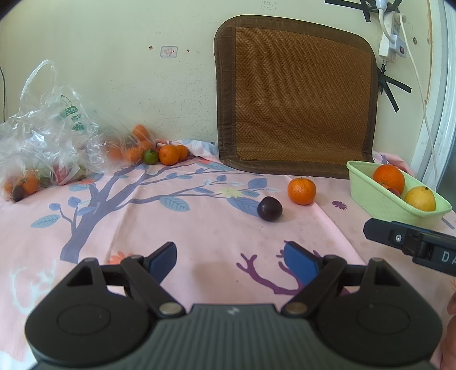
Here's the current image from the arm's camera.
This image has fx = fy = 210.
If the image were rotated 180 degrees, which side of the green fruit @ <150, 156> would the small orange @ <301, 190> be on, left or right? Left.
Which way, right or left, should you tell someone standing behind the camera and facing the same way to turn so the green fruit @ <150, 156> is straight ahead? Left.
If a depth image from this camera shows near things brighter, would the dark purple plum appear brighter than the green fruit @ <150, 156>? Yes.
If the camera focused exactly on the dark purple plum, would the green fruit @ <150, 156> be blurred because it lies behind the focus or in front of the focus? Behind the focus.
